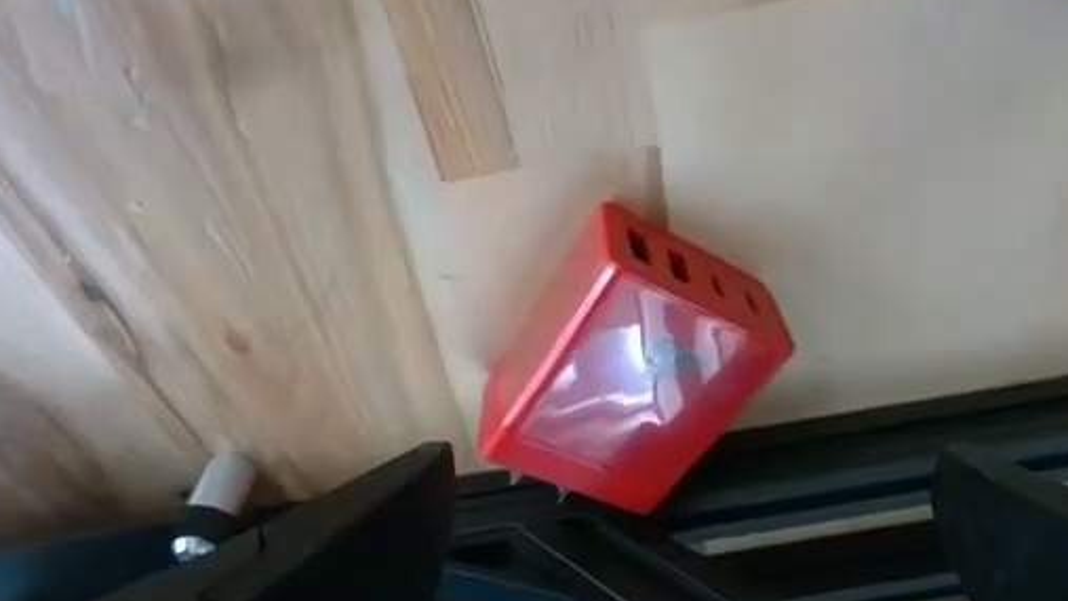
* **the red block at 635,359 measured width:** 4.8 cm
